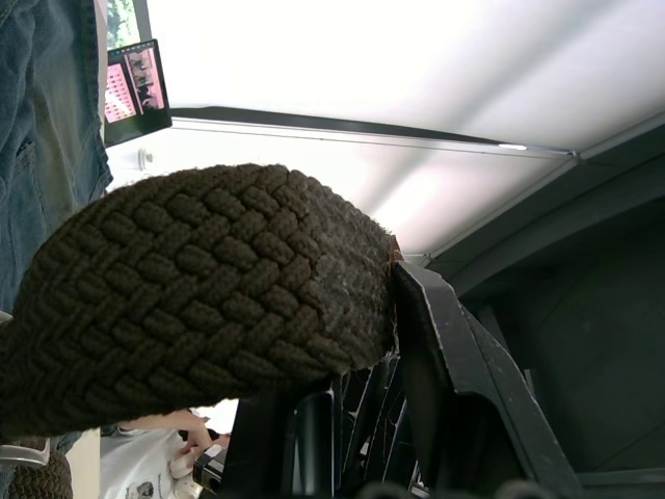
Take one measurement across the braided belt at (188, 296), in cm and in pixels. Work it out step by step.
True size ≈ 3.6 cm
Opposite edges: (165, 175), (209, 404)
Size in the image = √((209 − 165)² + (404 − 175)²) = 233 px
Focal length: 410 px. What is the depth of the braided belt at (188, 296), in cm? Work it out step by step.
Depth = focal length × true size ÷ size in the image = 410 × 3.6 ÷ 233 = 6.3 cm
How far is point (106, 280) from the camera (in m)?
0.063
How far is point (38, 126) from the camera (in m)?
0.286
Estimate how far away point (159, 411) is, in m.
0.060
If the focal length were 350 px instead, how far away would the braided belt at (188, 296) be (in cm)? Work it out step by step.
Depth = focal length × true size ÷ size in the image = 350 × 3.6 ÷ 233 = 5.4 cm
